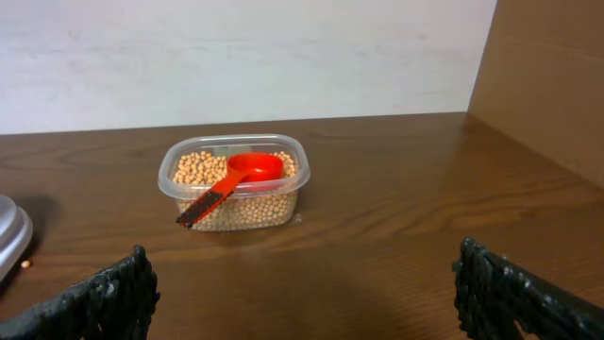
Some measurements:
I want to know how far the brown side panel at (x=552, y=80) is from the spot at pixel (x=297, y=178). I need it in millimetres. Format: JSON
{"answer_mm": 499}
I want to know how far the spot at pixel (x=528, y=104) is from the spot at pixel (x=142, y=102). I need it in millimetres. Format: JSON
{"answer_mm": 704}
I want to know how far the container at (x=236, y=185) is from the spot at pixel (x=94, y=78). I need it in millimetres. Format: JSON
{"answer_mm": 400}
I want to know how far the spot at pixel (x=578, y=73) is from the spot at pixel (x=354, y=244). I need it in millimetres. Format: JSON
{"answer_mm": 464}
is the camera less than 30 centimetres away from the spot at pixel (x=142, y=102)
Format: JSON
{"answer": false}
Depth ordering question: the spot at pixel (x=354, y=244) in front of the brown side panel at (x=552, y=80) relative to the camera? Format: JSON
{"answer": true}
